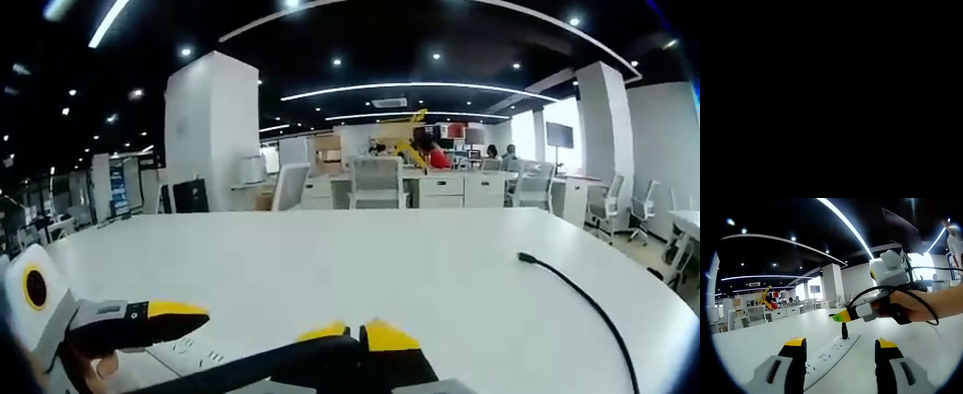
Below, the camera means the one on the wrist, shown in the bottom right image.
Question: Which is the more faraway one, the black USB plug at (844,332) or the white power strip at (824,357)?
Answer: The black USB plug

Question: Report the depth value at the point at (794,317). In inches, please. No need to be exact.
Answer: About 24 inches

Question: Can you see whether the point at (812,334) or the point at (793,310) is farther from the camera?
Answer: The point at (793,310)

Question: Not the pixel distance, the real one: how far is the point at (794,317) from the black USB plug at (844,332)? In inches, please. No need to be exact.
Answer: About 22 inches

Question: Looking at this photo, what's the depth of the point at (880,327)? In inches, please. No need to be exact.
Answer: About 10 inches

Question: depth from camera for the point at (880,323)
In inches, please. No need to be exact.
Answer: About 11 inches

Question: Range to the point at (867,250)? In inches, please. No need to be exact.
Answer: About 118 inches

